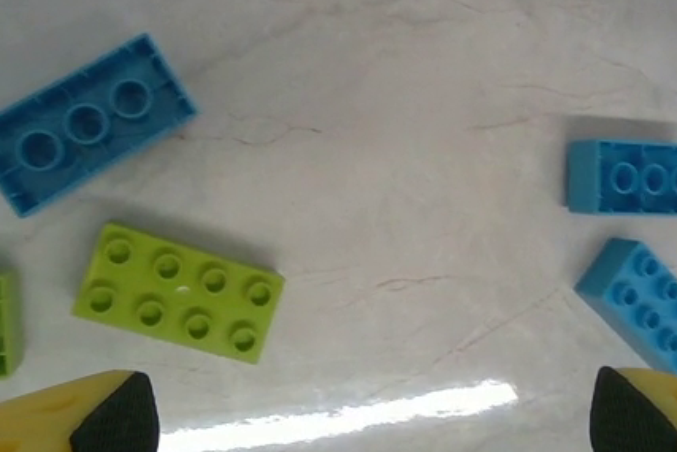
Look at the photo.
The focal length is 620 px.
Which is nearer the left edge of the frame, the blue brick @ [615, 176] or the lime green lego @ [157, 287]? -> The lime green lego.
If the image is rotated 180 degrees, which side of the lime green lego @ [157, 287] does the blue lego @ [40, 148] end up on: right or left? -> Right.
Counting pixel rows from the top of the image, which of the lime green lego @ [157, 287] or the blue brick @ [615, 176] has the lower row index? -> The blue brick.
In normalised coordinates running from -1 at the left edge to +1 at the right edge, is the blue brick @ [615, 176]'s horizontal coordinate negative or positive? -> Positive.
